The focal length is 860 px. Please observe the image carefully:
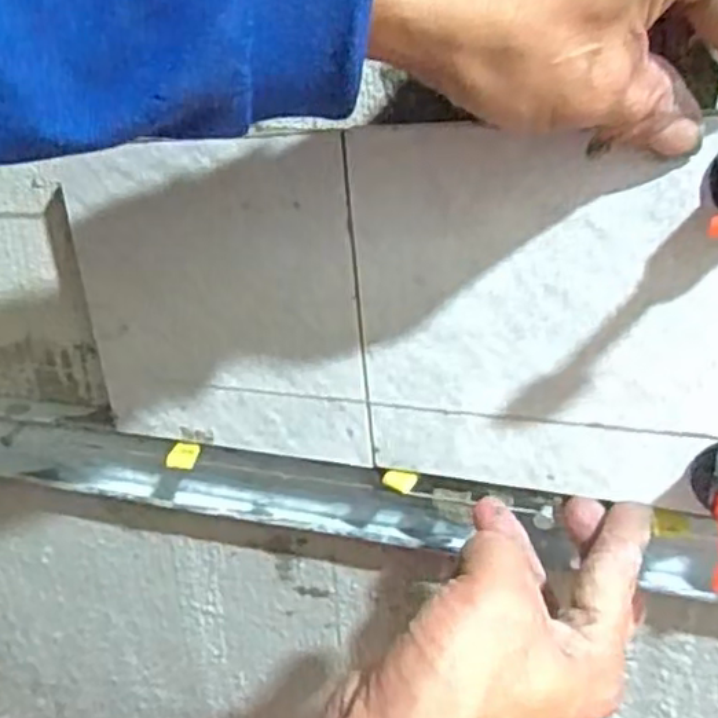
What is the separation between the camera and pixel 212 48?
218mm

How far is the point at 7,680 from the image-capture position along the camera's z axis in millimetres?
667

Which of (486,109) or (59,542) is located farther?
(59,542)

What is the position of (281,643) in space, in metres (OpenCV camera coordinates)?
(-0.047, 0.170, 0.506)

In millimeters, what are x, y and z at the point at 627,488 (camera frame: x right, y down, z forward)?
(107, 52, 341)

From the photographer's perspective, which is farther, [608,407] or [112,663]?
[112,663]

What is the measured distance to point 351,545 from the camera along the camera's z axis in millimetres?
453

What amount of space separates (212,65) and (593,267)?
158mm

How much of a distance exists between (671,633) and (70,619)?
0.402 m

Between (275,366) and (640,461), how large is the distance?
0.533ft

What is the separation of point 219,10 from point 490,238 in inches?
5.75

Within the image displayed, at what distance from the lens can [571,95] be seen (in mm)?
235

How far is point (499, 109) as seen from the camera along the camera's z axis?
0.782 feet

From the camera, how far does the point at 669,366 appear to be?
1.034 ft

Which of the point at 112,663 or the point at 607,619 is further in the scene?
the point at 112,663

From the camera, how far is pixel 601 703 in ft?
0.910

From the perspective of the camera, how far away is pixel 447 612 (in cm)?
26.1

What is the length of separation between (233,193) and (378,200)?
0.225 feet

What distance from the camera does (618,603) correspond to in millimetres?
296

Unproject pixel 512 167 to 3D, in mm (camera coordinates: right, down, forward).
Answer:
(55, -68, 312)

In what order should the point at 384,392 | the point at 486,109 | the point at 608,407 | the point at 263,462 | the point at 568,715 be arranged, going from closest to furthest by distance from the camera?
the point at 486,109 < the point at 568,715 < the point at 608,407 < the point at 384,392 < the point at 263,462

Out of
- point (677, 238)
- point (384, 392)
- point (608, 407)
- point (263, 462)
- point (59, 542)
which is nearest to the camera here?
point (677, 238)
